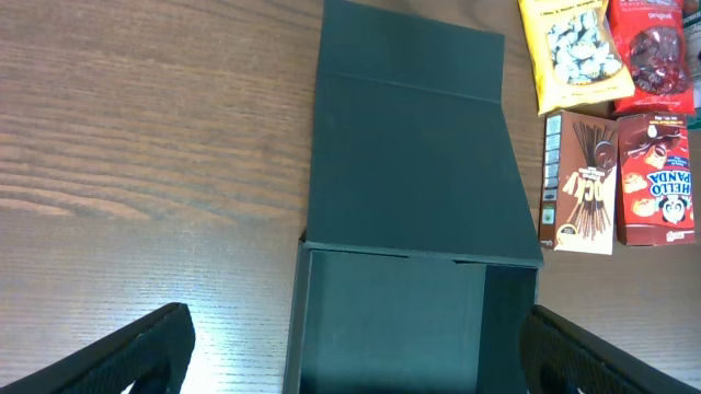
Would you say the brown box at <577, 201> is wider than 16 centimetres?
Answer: no
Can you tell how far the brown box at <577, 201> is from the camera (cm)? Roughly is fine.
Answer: about 37 centimetres
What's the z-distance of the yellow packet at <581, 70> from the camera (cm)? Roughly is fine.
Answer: about 38 centimetres
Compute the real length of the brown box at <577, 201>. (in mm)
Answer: about 146 millimetres
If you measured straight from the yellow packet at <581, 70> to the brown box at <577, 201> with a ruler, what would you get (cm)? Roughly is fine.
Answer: about 14 centimetres
